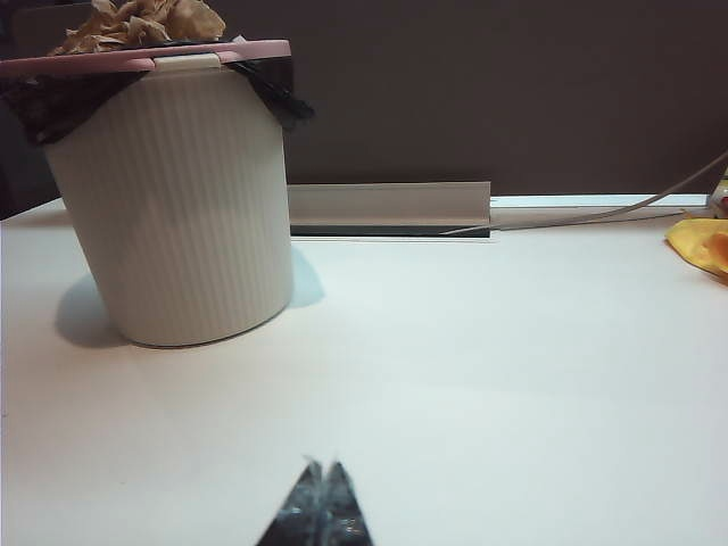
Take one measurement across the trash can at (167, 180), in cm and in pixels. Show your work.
Actual span: about 25.6 cm
Edge pixels: (157, 49), (180, 345)
Span in pixels = sqrt((180 - 157)^2 + (345 - 49)^2) = 297 px
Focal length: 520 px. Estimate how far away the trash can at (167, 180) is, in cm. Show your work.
Distance from the camera = focal length * actual span / span in pixels = 520 * 25.6 / 297 = 44.8 cm
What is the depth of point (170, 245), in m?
0.441
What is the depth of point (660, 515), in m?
0.285
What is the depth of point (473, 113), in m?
0.756
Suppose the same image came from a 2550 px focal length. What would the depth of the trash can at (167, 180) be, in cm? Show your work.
Distance from the camera = focal length * actual span / span in pixels = 2550 * 25.6 / 297 = 219.8 cm
